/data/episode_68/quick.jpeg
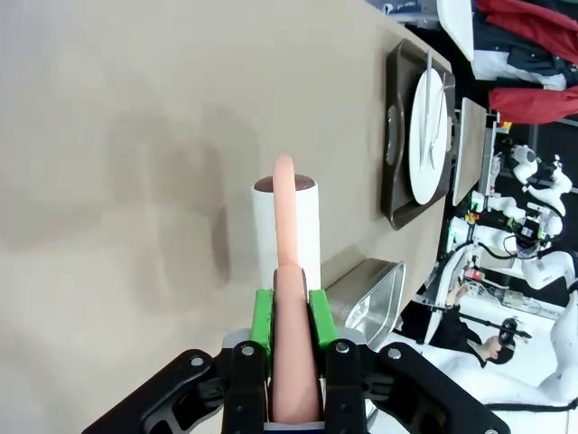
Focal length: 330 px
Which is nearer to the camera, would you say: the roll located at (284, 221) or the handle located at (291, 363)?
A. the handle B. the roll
A

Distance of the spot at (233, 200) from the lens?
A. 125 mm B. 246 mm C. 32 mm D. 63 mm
B

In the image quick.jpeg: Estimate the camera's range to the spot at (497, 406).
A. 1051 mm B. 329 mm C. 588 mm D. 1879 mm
C

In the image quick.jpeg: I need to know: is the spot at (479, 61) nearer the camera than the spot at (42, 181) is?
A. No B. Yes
A

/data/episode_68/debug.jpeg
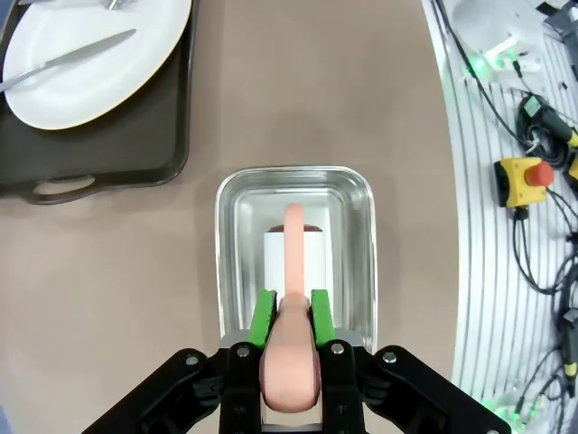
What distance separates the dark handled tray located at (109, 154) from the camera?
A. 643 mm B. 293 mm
B

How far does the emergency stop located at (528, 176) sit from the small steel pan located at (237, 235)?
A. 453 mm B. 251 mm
A

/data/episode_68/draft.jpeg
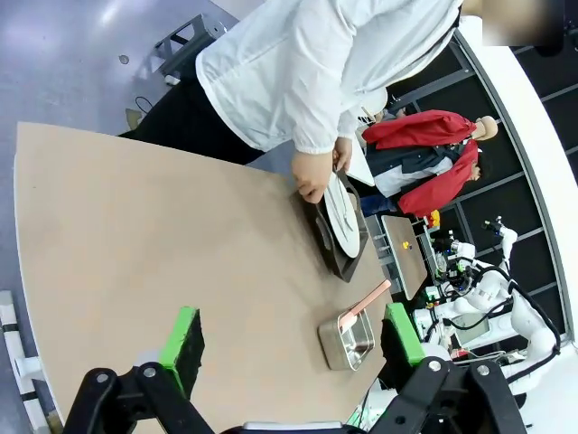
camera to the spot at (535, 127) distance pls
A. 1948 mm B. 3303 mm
B

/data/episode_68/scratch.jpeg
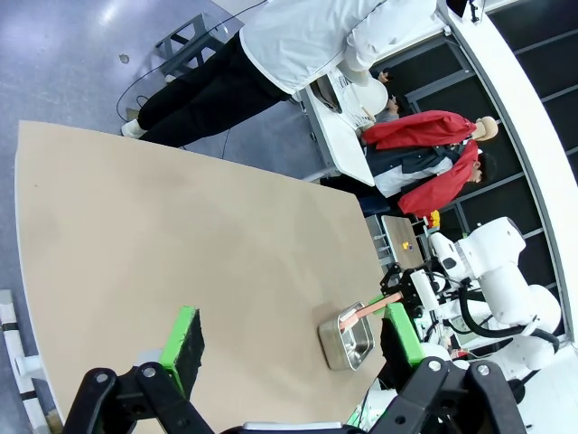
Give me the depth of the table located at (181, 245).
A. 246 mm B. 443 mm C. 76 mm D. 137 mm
B

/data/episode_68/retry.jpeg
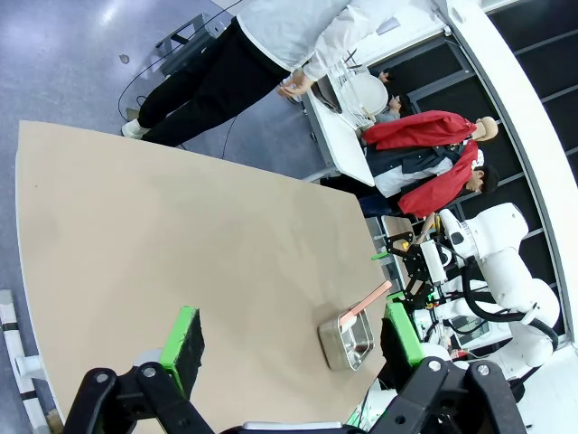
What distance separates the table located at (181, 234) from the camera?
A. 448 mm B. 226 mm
A

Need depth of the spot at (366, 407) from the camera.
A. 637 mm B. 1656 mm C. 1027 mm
C

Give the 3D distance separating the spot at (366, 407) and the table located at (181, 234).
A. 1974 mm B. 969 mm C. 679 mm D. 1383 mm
B

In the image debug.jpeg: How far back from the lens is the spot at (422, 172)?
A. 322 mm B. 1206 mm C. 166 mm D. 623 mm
A

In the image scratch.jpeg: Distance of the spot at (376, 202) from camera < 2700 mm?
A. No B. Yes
B

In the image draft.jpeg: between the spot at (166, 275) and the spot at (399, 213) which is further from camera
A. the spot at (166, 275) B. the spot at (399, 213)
B

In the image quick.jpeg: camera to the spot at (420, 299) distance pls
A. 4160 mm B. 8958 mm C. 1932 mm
C

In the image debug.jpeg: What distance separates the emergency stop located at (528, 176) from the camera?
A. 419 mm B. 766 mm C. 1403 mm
A

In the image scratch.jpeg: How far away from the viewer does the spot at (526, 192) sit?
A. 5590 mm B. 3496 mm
B

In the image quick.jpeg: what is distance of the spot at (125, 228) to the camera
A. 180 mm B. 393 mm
A

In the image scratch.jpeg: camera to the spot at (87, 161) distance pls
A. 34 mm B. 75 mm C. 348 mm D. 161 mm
C

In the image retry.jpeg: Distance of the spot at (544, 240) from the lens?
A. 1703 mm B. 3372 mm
B

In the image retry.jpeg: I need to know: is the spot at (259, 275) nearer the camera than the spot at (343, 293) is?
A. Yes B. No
A

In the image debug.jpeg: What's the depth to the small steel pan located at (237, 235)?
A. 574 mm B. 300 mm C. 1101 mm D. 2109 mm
B

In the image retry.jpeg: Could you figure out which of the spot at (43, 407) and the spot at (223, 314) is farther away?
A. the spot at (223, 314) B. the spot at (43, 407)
B

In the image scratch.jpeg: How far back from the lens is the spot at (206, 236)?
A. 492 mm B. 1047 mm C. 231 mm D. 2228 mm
A

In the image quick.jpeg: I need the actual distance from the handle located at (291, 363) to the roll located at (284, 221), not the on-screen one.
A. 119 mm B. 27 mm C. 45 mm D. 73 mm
D

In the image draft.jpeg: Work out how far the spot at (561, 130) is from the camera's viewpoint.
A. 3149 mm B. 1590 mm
A

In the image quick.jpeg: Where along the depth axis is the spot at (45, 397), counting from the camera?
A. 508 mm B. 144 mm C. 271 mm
B

